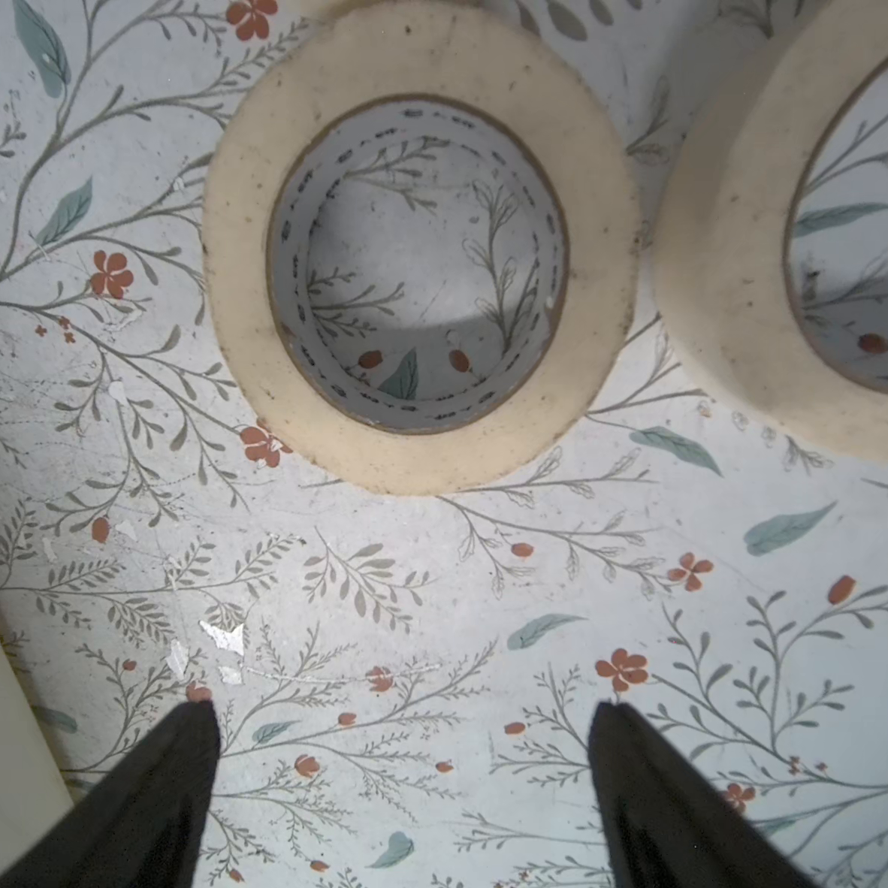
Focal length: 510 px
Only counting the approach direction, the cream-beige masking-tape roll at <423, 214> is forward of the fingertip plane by 11.7 centimeters.
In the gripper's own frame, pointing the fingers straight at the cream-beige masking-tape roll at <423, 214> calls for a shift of 0.3 centimeters right and 7.6 centimeters up.
